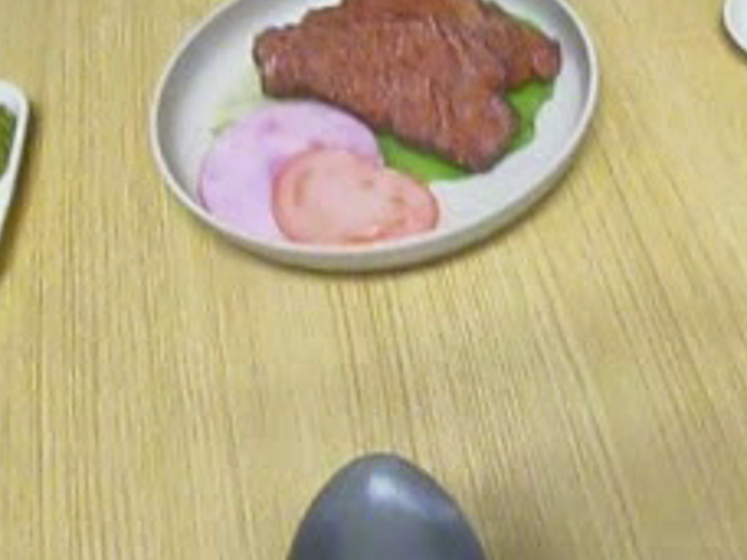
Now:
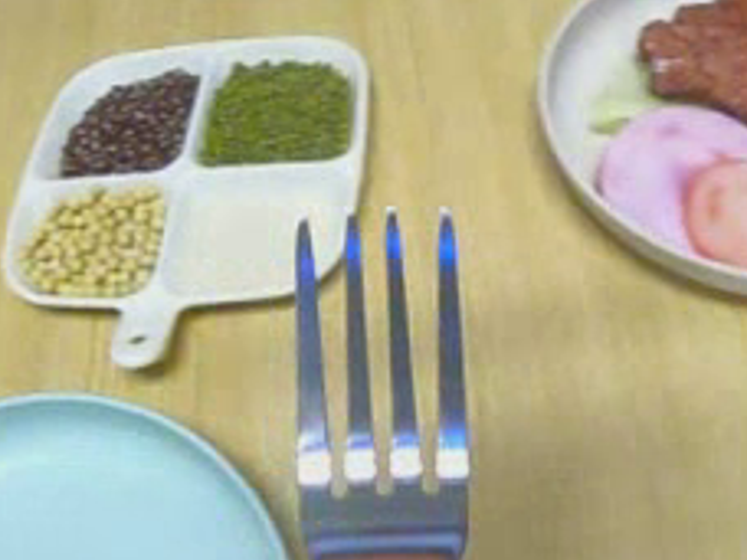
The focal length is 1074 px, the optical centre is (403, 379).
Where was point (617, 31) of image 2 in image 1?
[242, 40]
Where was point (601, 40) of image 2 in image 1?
[227, 52]
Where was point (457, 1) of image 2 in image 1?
[125, 31]
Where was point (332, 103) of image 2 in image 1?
out of view
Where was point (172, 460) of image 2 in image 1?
out of view
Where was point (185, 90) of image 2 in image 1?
out of view
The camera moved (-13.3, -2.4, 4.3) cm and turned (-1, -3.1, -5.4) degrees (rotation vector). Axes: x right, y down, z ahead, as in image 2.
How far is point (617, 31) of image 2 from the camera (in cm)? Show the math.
Match in image 1: (242, 40)
Lens distortion: too large to triangulate
Depth ≈ 46.9 cm
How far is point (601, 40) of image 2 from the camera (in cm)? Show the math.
Match in image 1: (227, 52)
Lens distortion: too large to triangulate
Depth ≈ 46.6 cm
